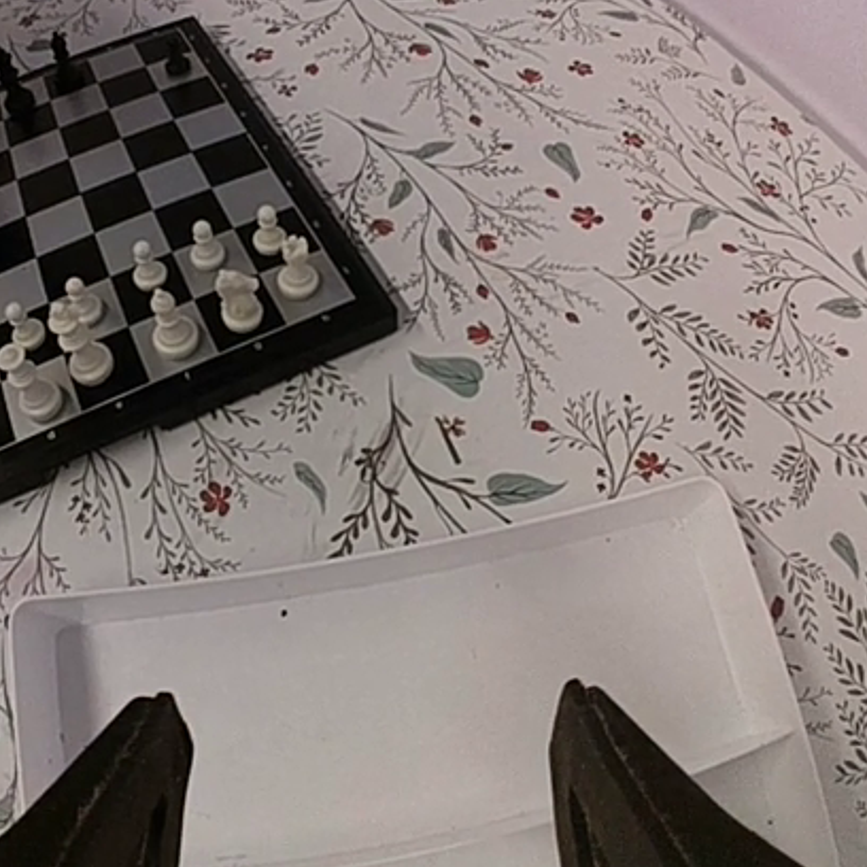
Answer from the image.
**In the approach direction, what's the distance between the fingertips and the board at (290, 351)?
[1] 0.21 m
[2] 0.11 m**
1

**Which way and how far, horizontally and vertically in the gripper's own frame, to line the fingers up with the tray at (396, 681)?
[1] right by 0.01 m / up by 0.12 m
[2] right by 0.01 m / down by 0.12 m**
2

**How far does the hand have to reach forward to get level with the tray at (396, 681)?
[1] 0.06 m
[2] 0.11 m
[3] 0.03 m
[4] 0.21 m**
2

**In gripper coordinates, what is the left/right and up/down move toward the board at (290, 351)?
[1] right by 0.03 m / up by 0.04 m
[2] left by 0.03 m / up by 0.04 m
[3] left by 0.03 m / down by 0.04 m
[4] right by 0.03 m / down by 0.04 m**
3

